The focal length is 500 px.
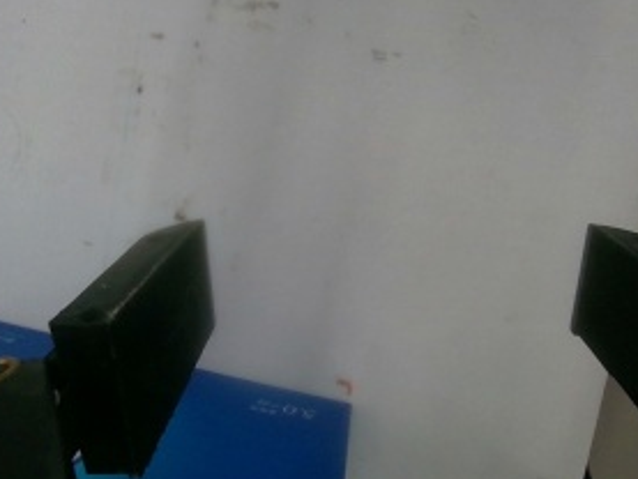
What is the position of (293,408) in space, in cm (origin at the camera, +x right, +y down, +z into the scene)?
(-1.3, 8.9, 26.3)

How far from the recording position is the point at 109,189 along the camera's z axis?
0.29 metres

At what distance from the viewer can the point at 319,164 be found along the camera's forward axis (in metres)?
0.28

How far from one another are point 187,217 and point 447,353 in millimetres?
167

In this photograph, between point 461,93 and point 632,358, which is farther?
point 461,93

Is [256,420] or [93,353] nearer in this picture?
[93,353]

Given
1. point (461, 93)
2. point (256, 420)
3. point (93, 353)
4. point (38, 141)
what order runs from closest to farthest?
point (93, 353), point (256, 420), point (461, 93), point (38, 141)

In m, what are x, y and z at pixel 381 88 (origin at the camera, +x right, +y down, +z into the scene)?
(0.035, -0.084, 0.274)

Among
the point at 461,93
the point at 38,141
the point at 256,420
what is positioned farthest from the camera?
the point at 38,141

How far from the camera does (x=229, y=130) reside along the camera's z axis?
0.28m

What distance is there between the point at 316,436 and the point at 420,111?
0.18 metres

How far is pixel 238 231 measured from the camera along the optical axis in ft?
0.94

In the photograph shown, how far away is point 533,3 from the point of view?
10.38 inches

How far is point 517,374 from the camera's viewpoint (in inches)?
10.90

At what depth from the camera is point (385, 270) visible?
0.28 m

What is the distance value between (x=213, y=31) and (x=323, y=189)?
10.8 centimetres

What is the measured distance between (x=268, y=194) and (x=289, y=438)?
0.13 metres

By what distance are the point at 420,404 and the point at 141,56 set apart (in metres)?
0.25

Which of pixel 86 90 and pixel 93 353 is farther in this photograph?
pixel 86 90

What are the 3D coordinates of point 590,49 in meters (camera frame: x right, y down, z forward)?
(0.148, -0.104, 0.263)

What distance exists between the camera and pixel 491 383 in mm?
278

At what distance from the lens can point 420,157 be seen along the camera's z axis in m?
0.27

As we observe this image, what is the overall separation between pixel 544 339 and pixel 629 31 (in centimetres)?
17.5
